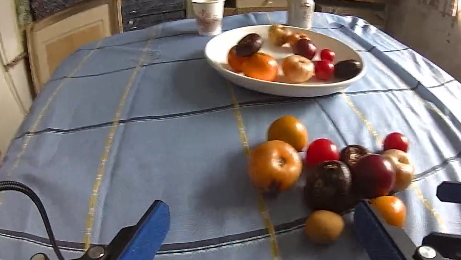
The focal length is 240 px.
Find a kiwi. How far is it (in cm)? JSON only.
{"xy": [324, 227], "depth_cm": 15.4}
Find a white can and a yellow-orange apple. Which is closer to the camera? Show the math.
White can: at (301, 9), depth ≈ 50.8 cm
Yellow-orange apple: at (274, 169), depth ≈ 18.2 cm
Depths: 18.2 < 50.8
Closer: yellow-orange apple
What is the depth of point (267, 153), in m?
0.188
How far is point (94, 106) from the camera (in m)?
0.282
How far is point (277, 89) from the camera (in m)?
0.275
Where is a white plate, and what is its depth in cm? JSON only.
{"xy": [284, 88], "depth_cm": 27.1}
